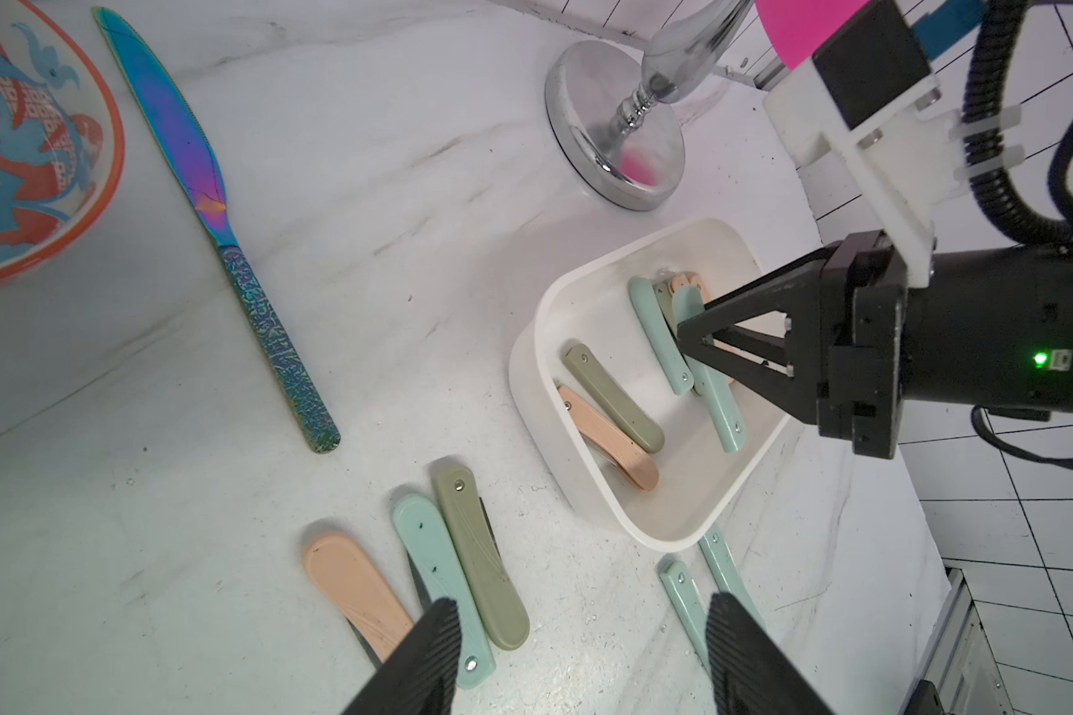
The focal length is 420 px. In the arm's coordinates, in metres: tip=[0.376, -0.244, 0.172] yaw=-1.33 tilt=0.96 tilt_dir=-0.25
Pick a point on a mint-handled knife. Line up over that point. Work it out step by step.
Mint-handled knife: pixel (175, 128)
Spot straight below the gripper: (403, 568)
Gap right in the image ~ -0.132 m
Gap up in the image ~ 0.189 m
Image right, in the arm's axes = (cos(yaw), sin(yaw)) = (cos(-1.33), sin(-1.33)) = (0.238, -0.971)
Image up, in the arm's axes = (-sin(yaw), cos(yaw)) = (0.971, 0.238)
Move = gap right * image right + gap up * image up = -0.132 * (0.238, -0.971) + 0.189 * (0.971, 0.238) = (0.152, 0.173) m
New position = tip + move = (0.376, -0.244) + (0.152, 0.173) = (0.528, -0.071) m
Length of the move = sqrt(0.152**2 + 0.173**2) = 0.230 m
Already lined up (within 0.02 m)? 0.230 >= 0.02, so no
